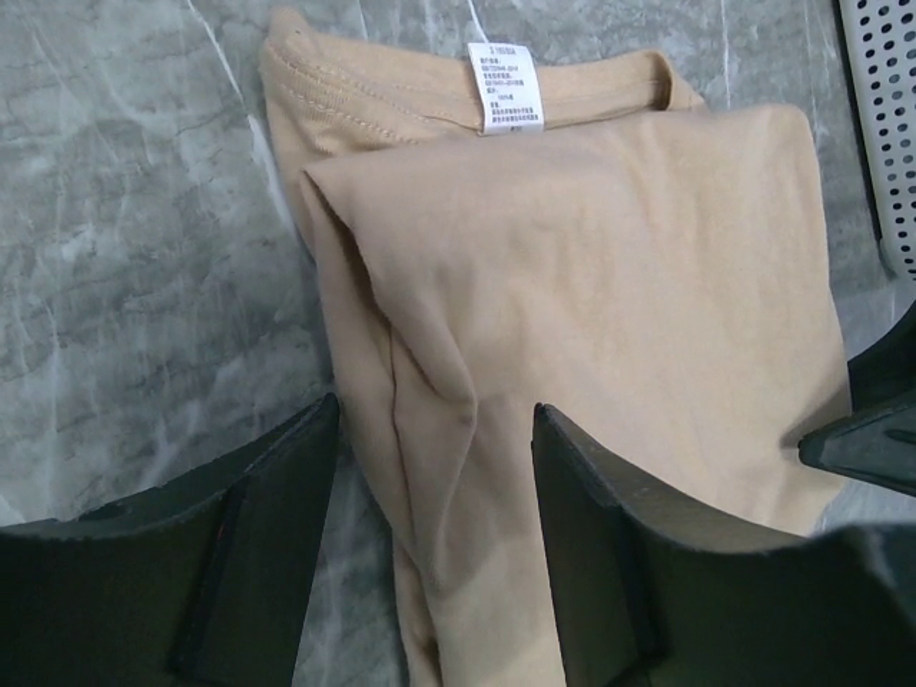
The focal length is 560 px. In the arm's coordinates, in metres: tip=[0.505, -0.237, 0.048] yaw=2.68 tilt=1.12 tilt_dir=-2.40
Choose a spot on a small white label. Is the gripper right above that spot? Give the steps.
Small white label: pixel (504, 67)
Going straight down, the gripper lands at: (428, 413)
Gap right in the picture ≈ 0.036 m
Gap up in the picture ≈ 0.121 m
Picture right, in the arm's axes = (cos(yaw), sin(yaw)) = (cos(2.68), sin(2.68)) = (-0.895, 0.445)
Picture up, in the arm's axes = (-sin(yaw), cos(yaw)) = (-0.445, -0.895)
Move = gap right × picture right + gap up × picture up = 0.036 × (-0.895, 0.445) + 0.121 × (-0.445, -0.895) = (-0.086, -0.092) m
New position = tip + move = (0.505, -0.237) + (-0.086, -0.092) = (0.419, -0.329) m
Distance to move = √((-0.086)² + (-0.092)²) = 0.126 m
Lined up (within 0.02 m)? 0.126 ≥ 0.02, so no
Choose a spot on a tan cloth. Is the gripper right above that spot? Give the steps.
Tan cloth: pixel (621, 271)
Going straight down, the gripper lands at: (428, 413)
Gap right in the picture ≈ 0.075 m
Gap up in the picture ≈ 0.051 m
Picture right, in the arm's axes = (cos(yaw), sin(yaw)) = (cos(2.68), sin(2.68)) = (-0.895, 0.445)
Picture up, in the arm's axes = (-sin(yaw), cos(yaw)) = (-0.445, -0.895)
Move = gap right × picture right + gap up × picture up = 0.075 × (-0.895, 0.445) + 0.051 × (-0.445, -0.895) = (-0.090, -0.012) m
New position = tip + move = (0.505, -0.237) + (-0.090, -0.012) = (0.415, -0.249) m
Distance to move = √((-0.090)² + (-0.012)²) = 0.091 m
Lined up (within 0.02 m)? 0.091 ≥ 0.02, so no
